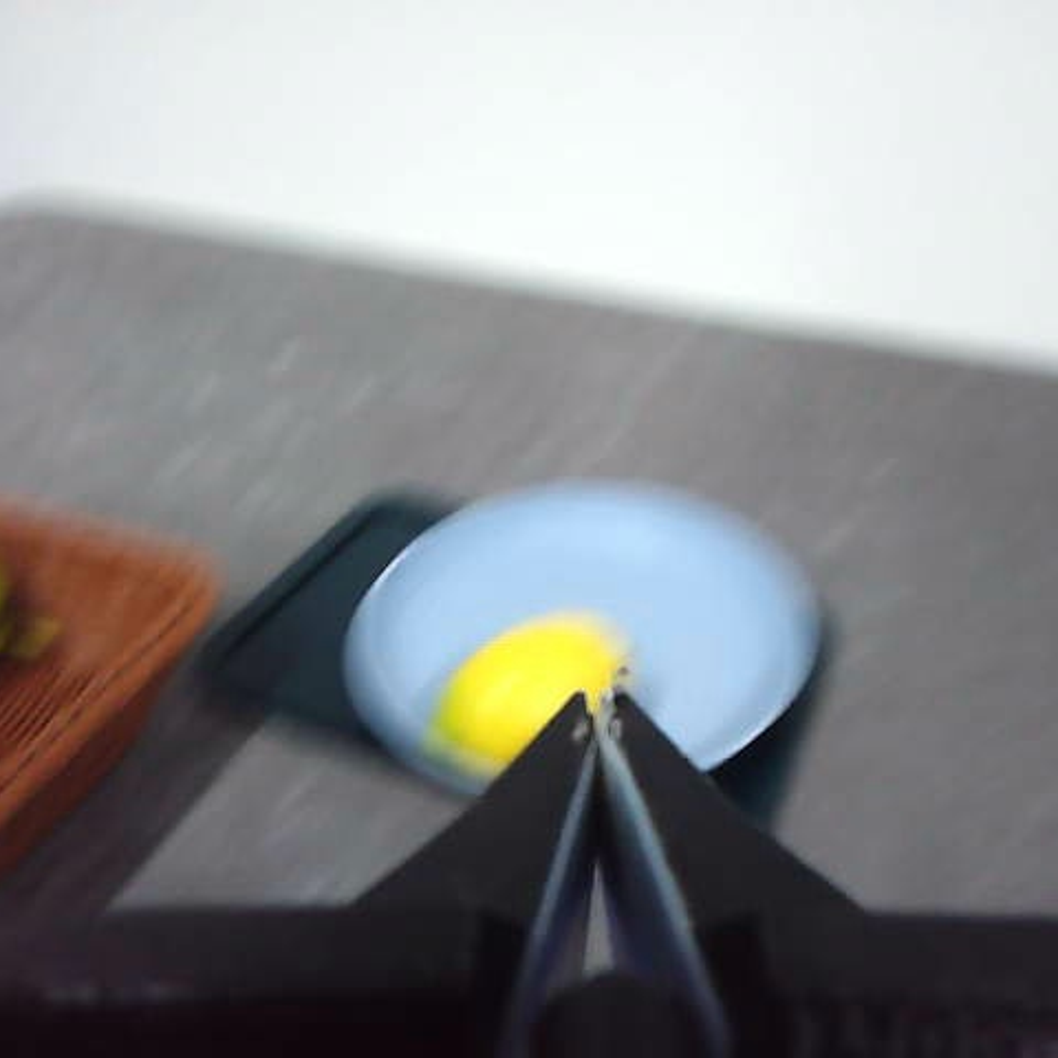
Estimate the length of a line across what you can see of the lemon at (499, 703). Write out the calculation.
Physical size ≈ 8.2 cm
Opposite edges: (435, 748), (607, 629)
Size in pixels = √((607 - 435)² + (748 - 629)²) = 209 px
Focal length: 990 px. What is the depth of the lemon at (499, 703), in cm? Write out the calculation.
Depth = focal length × physical size / size in pixels = 990 × 8.2 / 209 = 38.8 cm
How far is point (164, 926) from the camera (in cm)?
5.7
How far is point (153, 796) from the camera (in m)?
0.40
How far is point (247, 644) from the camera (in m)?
0.47
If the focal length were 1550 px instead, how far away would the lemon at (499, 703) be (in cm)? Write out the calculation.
Depth = focal length × physical size / size in pixels = 1550 × 8.2 / 209 = 60.8 cm
